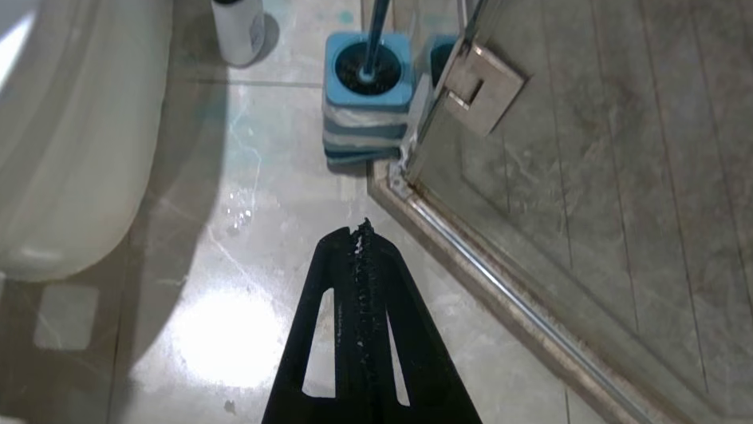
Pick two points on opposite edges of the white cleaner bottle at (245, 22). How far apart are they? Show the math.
Physical size ~ 6.9 cm
Edges: (215, 26), (263, 20)
Size in the image = sqrt((263 - 215)**2 + (26 - 20)**2) = 48 px
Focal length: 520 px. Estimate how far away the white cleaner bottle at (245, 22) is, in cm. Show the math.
Distance from the camera = focal length * physical size / size in the image = 520 * 6.9 / 48 = 74.8 cm
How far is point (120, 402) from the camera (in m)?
0.636
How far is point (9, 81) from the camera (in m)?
0.296
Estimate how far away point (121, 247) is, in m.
0.695
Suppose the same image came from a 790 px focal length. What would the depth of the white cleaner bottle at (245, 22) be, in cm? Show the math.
Distance from the camera = focal length * physical size / size in the image = 790 * 6.9 / 48 = 113.6 cm
